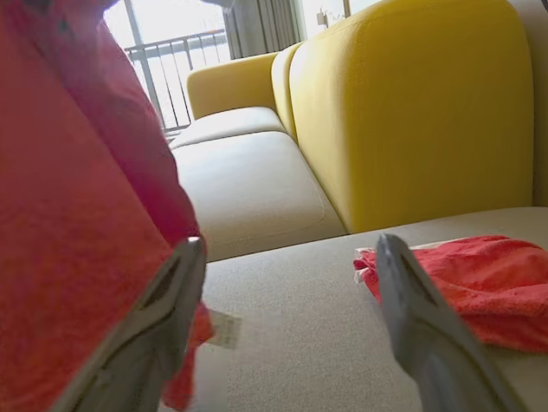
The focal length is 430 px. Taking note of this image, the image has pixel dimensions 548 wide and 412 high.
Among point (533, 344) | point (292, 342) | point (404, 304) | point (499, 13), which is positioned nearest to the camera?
point (404, 304)

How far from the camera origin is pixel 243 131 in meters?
1.809

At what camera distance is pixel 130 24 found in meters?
3.632

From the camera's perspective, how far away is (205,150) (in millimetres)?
1493

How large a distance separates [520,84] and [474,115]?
0.080 meters

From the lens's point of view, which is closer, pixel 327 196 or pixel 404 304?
pixel 404 304

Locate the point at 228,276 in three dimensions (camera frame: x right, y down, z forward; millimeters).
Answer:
(-52, 82, 518)

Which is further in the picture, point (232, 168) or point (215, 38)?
point (215, 38)

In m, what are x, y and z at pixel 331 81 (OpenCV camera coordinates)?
(0.104, -0.224, 0.760)

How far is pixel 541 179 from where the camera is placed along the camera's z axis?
2.247 feet

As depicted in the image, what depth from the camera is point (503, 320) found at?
30.2 cm

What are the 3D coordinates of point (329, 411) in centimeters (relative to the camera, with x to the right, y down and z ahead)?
(3.9, 14.1, 30.4)

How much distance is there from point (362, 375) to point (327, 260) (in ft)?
0.615

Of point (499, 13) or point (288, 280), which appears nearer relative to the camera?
point (288, 280)

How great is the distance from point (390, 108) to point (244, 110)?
1878mm

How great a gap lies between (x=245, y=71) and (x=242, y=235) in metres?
2.203

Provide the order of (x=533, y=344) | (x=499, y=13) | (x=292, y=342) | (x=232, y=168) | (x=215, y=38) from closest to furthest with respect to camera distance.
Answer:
1. (x=533, y=344)
2. (x=292, y=342)
3. (x=499, y=13)
4. (x=232, y=168)
5. (x=215, y=38)

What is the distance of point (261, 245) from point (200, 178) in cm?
40.8

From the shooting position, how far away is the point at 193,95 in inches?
114.37

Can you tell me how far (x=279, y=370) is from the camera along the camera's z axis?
34.9 centimetres

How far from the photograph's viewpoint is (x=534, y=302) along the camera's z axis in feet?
0.971

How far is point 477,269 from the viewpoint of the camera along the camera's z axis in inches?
14.00

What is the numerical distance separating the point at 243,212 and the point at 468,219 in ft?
1.307
